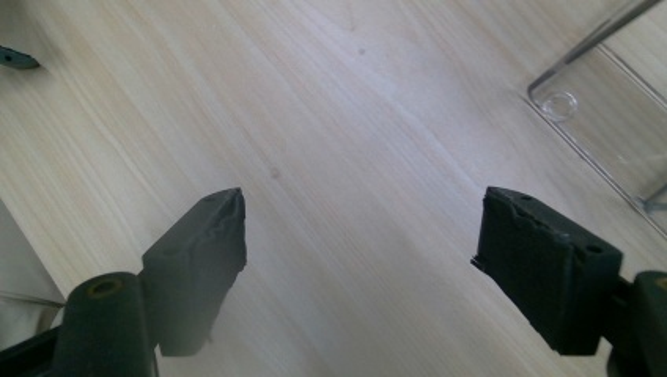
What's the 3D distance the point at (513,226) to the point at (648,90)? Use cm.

15.7 centimetres.

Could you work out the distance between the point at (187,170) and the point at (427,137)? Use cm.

14.1 centimetres.

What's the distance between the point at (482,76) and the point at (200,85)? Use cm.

16.3 centimetres.

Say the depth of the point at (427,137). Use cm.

18.6 centimetres.

